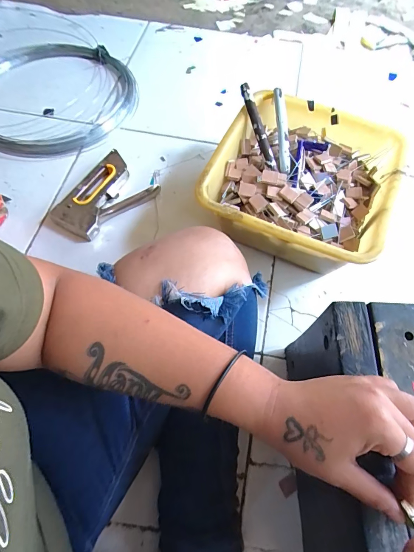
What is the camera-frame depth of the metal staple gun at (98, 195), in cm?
58.6
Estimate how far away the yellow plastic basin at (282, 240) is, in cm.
55.4
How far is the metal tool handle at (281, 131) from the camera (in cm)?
54.6
